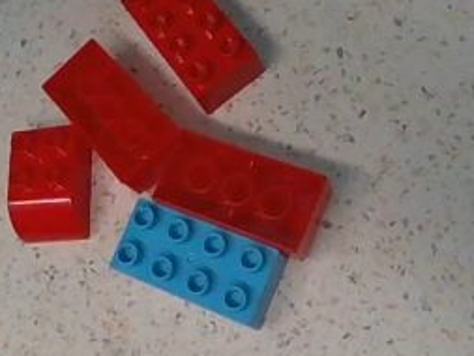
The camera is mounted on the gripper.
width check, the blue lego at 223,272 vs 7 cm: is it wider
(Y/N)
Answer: N.
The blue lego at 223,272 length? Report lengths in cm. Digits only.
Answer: 6.4
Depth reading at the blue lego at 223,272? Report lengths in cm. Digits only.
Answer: 28.3
